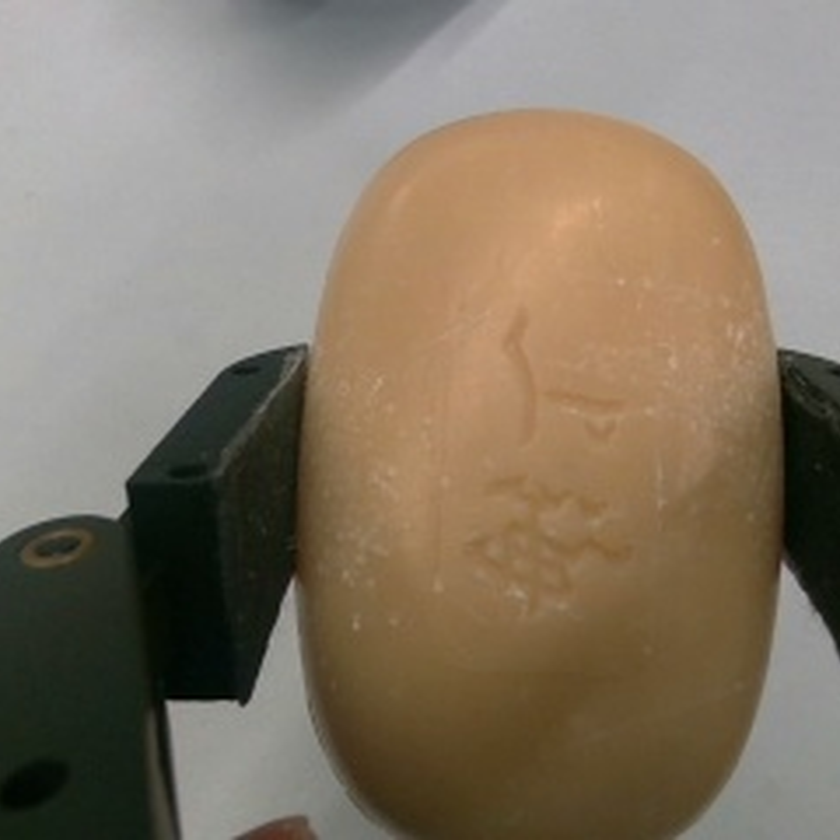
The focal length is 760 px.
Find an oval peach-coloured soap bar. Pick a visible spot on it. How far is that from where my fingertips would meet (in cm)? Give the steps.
Where the fingertips would meet: at (520, 387), depth ≈ 10.8 cm
Oval peach-coloured soap bar: at (540, 561), depth ≈ 7.4 cm
Ahead = object depth - fingertip depth = 7.4 - 10.8 = -3.4 cm
Right of the fingertips ≈ 0.1 cm
Down from the fingertips ≈ 1.8 cm
Distance = √(ahead² + right² + down²) = √((-3.4)² + 0.1² + 1.8²) = 3.8 cm
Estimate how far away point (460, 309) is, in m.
0.079
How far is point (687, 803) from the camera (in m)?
0.080
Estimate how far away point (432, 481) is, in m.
0.076
